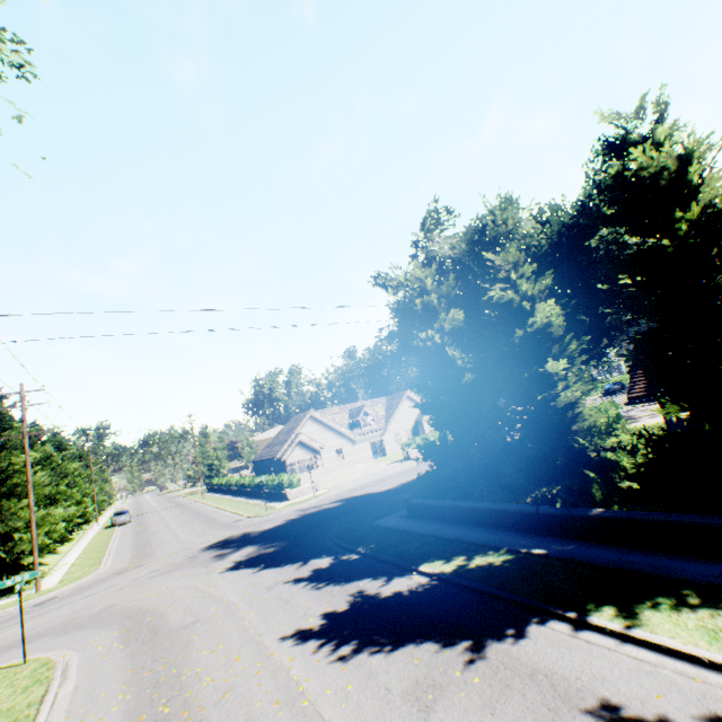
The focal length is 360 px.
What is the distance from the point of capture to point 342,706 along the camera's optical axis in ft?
20.3

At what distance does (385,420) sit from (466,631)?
137ft

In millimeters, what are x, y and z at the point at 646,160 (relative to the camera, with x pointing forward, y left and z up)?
(8242, -6529, 4572)

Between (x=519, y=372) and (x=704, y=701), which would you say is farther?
(x=519, y=372)

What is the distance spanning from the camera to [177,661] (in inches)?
354

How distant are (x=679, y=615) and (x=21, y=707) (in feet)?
46.3

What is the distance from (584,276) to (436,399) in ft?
28.0

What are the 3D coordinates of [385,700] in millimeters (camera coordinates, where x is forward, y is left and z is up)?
(6090, -409, -5719)

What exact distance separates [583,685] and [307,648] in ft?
18.2

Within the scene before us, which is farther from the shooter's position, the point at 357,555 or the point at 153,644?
the point at 357,555

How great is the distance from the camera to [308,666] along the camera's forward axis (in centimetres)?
751

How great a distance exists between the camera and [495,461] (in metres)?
13.7

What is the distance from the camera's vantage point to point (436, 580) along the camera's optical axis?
988 centimetres

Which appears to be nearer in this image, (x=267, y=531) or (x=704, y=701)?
(x=704, y=701)

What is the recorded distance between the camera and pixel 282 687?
23.1 ft

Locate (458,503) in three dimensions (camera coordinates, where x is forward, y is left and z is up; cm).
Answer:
(1372, -371, -542)

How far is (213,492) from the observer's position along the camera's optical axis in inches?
2170

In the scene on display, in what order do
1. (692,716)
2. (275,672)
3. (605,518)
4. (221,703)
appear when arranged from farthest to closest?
(605,518) → (275,672) → (221,703) → (692,716)

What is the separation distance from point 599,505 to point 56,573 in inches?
1211

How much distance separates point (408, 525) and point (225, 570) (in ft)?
26.4

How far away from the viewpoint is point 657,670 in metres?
5.38

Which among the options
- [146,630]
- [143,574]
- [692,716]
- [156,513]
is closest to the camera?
[692,716]

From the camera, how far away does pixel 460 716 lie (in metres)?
5.40
